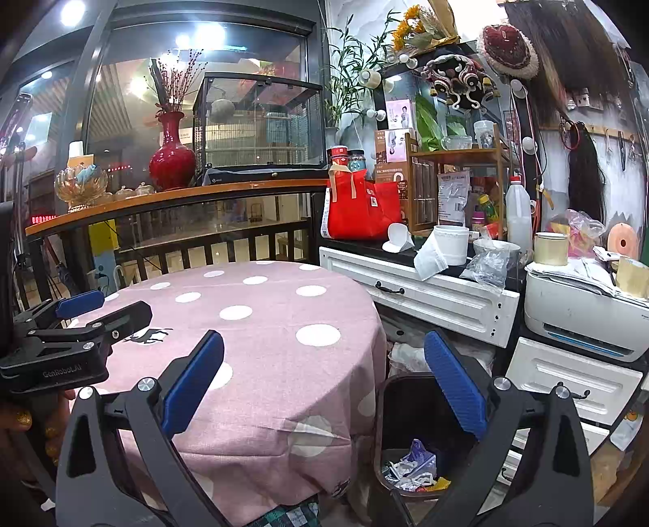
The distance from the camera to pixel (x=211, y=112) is eighty-seven centimetres.
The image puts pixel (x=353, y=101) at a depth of one hundred eighteen centimetres.
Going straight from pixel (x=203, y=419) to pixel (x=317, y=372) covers sixteen centimetres.
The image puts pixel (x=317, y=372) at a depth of thirty centimetres.
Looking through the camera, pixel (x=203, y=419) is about twenty-one centimetres away.
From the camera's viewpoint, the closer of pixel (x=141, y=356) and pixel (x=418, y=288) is pixel (x=141, y=356).
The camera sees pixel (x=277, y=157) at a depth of one hundred twelve centimetres.
